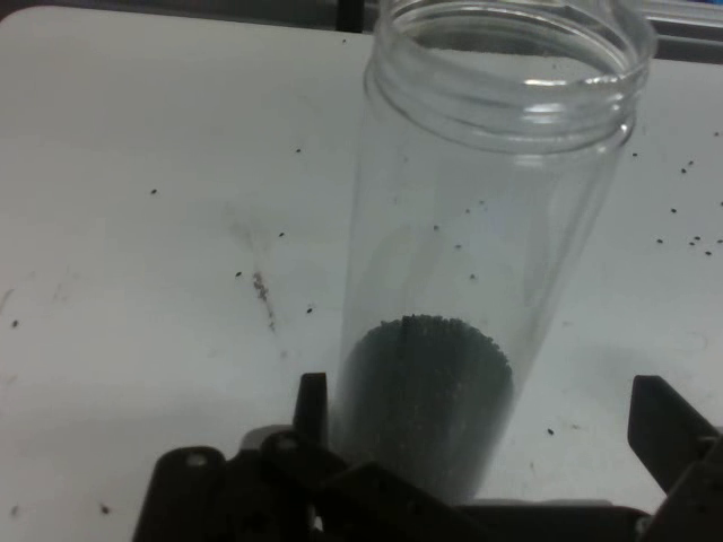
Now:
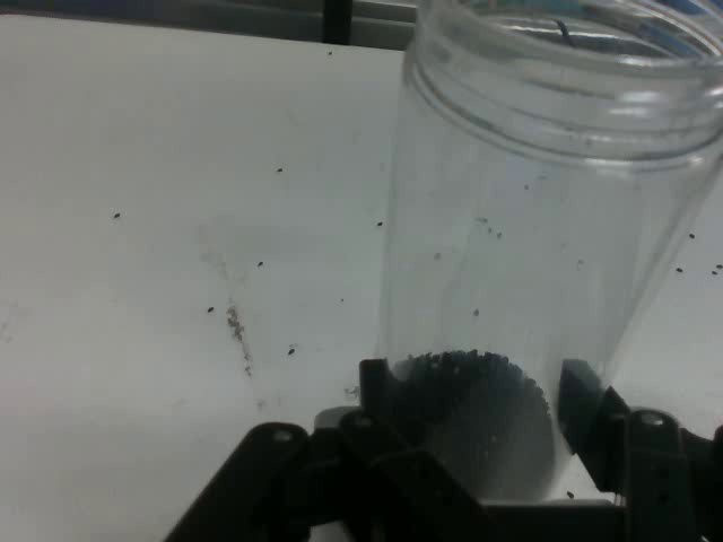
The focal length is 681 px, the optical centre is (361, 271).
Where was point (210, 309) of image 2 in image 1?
[238, 274]
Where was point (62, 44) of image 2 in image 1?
[96, 35]
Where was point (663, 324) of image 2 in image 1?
[642, 289]
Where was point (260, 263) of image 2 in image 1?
[281, 234]
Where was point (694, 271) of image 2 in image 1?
[672, 242]
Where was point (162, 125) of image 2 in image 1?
[190, 110]
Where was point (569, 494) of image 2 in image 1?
[550, 431]
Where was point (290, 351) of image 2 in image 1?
[309, 310]
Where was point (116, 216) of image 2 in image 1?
[153, 192]
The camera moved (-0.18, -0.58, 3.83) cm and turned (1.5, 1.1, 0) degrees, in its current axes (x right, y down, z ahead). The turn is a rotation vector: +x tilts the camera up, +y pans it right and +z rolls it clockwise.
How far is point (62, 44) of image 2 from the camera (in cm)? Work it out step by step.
Match in image 1: (96, 35)
Lens distortion: small
Without the rotation = (96, 35) rotated by (-1.5, -1.1, 0) degrees = (83, 53)
Shift in x = 83 − 62 = 21 px
Pixels from centre = 83 − 361 = -278 px
Depth = (focal length × move right − pixels from centre × move ahead) ÷ shift = (681 × (-0.18) − (-278) × 3.83) ÷ 21 = (-122.58 − (-1064.74)) ÷ 21 = 942.16 ÷ 21 = 44.9 cm
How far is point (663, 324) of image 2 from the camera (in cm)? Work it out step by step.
Match in image 1: (642, 289)
Lens distortion: small
Without the rotation = (642, 289) rotated by (-1.5, -1.1, 0) degrees = (627, 307)
Shift in x = 627 − 663 = -36 px
Pixels from centre = 627 − 361 = 266 px
Depth = (focal length × move right − pixels from centre × move ahead) ÷ shift = (681 × (-0.18) − 266 × 3.83) ÷ (-36) = (-122.58 − 1018.78) ÷ (-36) = -1141.36 ÷ (-36) = 31.7 cm
